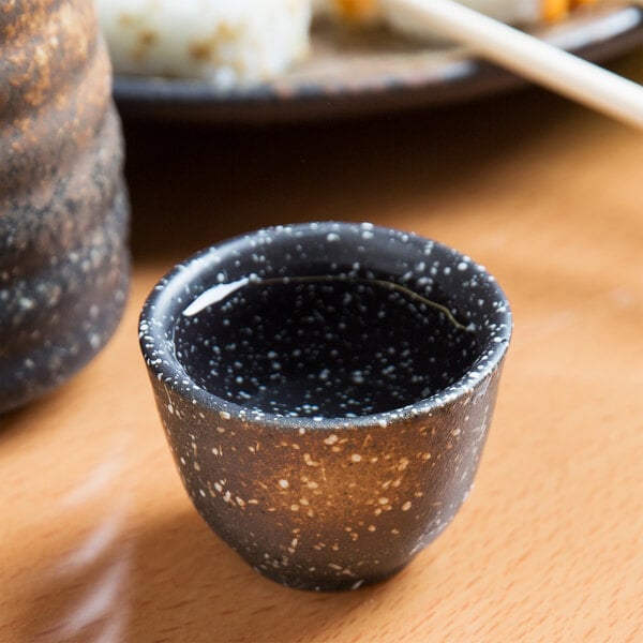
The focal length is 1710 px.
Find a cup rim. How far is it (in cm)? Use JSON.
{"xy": [302, 423], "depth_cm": 24.1}
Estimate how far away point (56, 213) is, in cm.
29.5
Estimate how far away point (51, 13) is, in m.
0.28
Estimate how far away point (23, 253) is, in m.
0.29
